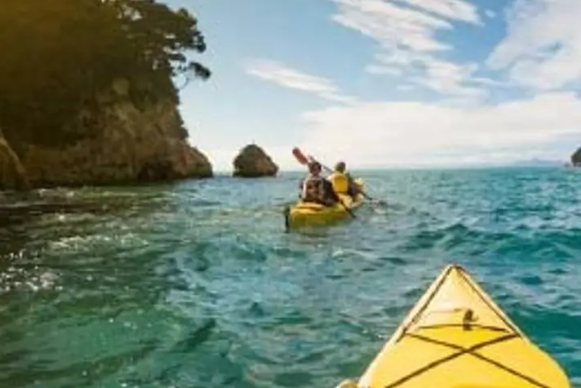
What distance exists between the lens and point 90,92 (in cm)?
5078

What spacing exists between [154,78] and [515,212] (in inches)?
1568

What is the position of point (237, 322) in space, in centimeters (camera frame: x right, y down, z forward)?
(-81, 195, 1017)

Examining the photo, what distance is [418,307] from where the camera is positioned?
21.6 ft

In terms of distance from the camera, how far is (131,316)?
1004cm

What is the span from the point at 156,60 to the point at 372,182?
29.0 metres

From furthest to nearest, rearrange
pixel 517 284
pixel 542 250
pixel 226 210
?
pixel 226 210
pixel 542 250
pixel 517 284

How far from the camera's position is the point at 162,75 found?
59296 mm

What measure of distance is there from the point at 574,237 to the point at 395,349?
47.9 feet

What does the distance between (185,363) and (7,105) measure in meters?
43.8

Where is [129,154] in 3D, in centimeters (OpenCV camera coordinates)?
(-1291, -319, 5345)

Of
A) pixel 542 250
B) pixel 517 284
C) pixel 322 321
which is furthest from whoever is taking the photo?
pixel 542 250

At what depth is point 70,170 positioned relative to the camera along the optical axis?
48.9m

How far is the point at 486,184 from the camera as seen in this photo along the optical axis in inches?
2316

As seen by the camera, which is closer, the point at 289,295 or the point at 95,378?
the point at 95,378

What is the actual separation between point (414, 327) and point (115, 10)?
51882 mm

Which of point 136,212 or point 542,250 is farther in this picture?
point 136,212

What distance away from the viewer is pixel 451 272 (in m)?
6.90

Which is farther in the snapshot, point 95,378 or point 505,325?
point 95,378

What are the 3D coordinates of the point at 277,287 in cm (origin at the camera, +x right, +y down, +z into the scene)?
(-24, 177, 1268)

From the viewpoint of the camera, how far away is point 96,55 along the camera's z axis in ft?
169

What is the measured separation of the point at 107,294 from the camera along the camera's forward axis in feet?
37.0

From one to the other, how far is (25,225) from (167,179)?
3925 centimetres
